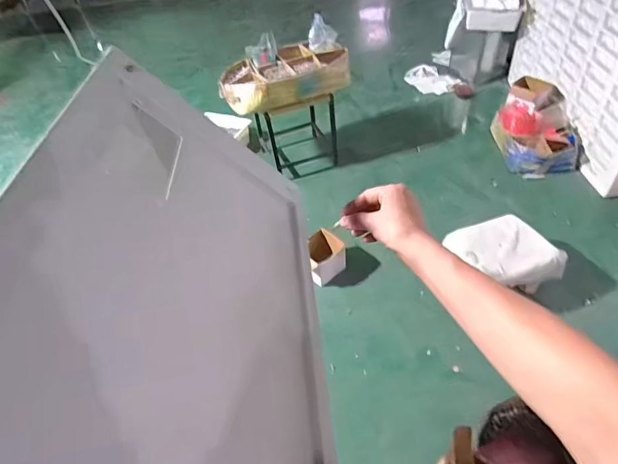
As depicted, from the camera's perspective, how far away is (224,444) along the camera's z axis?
11.41 inches

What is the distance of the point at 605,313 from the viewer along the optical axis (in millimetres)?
1295

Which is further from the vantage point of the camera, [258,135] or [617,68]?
[258,135]

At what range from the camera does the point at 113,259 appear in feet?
1.034

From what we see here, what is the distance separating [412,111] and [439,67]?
1.315 feet

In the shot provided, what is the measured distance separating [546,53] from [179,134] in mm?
2172

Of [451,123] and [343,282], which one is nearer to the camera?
[343,282]

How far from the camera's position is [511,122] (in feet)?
6.090

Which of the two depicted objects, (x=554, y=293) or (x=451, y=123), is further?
(x=451, y=123)

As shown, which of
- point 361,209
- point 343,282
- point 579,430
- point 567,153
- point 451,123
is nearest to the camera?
point 579,430

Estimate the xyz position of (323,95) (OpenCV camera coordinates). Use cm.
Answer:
(5.9, -56.8, 171.0)

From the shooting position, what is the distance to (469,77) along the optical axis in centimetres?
257.2

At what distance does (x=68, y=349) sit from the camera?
26.0 cm

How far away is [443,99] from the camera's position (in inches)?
95.94

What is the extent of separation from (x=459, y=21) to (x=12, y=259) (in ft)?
8.611

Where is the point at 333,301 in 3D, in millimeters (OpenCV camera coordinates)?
(85, 237, 1398)

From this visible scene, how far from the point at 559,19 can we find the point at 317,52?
1.142m

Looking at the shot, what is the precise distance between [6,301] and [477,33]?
2.591 meters

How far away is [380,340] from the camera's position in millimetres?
1290

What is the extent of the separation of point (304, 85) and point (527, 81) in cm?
111.2

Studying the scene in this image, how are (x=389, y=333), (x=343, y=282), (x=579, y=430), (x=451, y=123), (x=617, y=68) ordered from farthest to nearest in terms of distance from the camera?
(x=451, y=123) → (x=617, y=68) → (x=343, y=282) → (x=389, y=333) → (x=579, y=430)

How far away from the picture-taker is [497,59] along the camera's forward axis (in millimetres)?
2447

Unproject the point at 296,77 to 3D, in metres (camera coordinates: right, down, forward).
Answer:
(-0.052, -0.613, 1.623)
